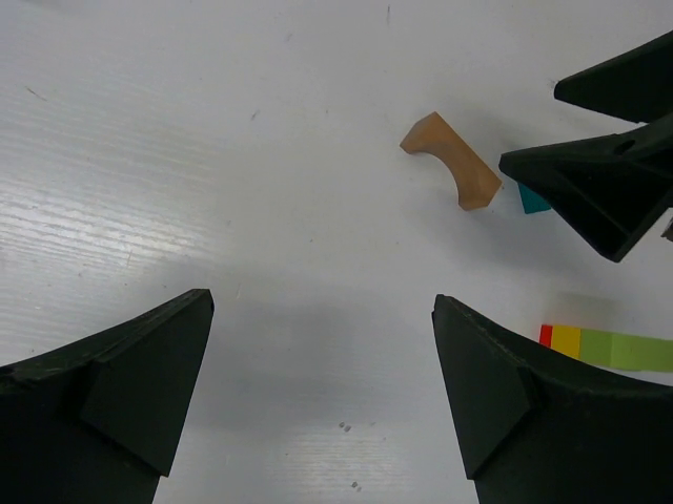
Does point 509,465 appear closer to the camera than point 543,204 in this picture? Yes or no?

yes

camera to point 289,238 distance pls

26.6 cm

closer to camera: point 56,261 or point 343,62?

point 56,261

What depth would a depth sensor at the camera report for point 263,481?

25.4 cm

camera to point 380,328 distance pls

28.8 cm

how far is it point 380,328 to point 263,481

12.2 cm

